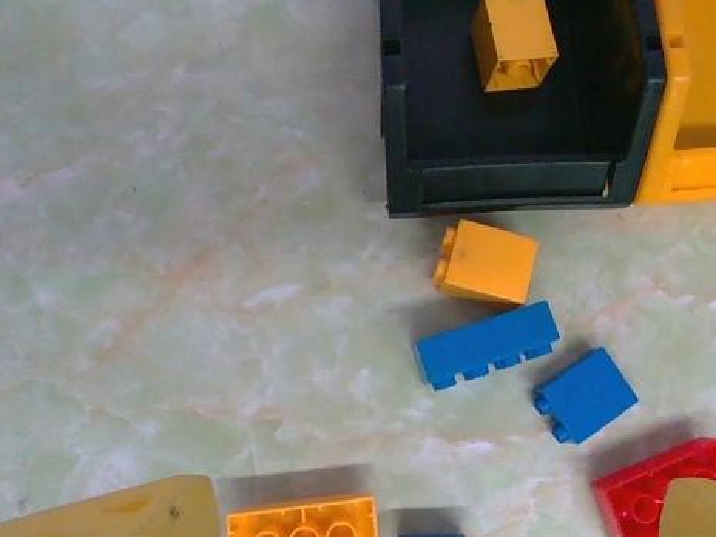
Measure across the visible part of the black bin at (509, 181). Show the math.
Actual size ≈ 12.0 cm
Opposite edges: (382, 63), (663, 51)
Size in pixels = √((663 − 382)² + (63 − 51)²) = 281 px
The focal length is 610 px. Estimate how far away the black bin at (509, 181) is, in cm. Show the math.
Depth = focal length × actual size ÷ size in pixels = 610 × 12.0 ÷ 281 = 26.0 cm
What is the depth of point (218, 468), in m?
0.283
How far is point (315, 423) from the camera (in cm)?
29.1
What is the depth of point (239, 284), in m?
0.300
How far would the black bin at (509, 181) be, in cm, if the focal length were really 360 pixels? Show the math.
Depth = focal length × actual size ÷ size in pixels = 360 × 12.0 ÷ 281 = 15.4 cm
